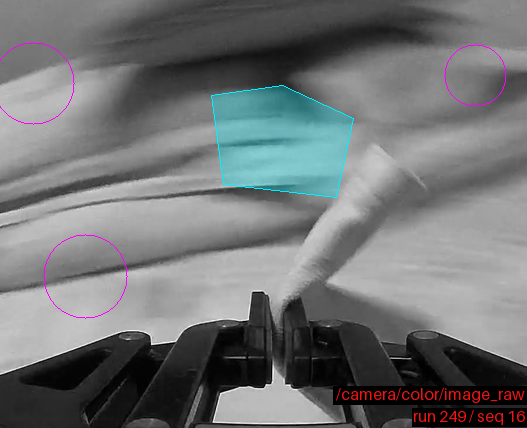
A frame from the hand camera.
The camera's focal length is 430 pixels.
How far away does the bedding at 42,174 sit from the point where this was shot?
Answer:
16.8 inches
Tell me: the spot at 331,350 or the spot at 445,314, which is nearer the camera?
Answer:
The spot at 331,350
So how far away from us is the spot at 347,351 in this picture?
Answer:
3.3 inches
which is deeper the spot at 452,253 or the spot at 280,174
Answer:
The spot at 280,174
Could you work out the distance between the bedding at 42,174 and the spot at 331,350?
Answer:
16.8 inches
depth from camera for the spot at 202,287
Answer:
14.1 inches
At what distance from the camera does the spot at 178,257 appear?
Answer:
16.0 inches
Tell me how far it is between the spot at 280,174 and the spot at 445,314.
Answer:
7.2 inches
